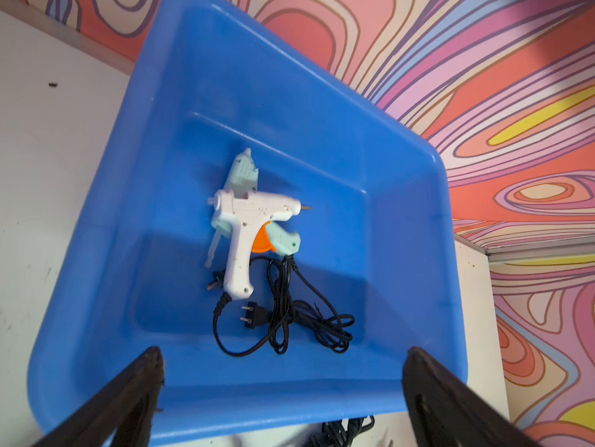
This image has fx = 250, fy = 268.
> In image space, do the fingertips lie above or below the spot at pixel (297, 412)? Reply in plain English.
The fingertips appear above the spot at pixel (297, 412) in the picture.
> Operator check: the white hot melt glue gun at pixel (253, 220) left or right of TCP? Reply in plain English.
The side of the gripper that the white hot melt glue gun at pixel (253, 220) is on is the left.
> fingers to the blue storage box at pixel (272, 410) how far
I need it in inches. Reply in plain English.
Measured at the fingertips, my distance to the blue storage box at pixel (272, 410) is 4 in.
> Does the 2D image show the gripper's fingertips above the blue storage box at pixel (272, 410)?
Yes.
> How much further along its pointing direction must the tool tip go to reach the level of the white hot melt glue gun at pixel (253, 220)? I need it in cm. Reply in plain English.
Along where the gripper points, the separation between its tips and the white hot melt glue gun at pixel (253, 220) is 18 cm.
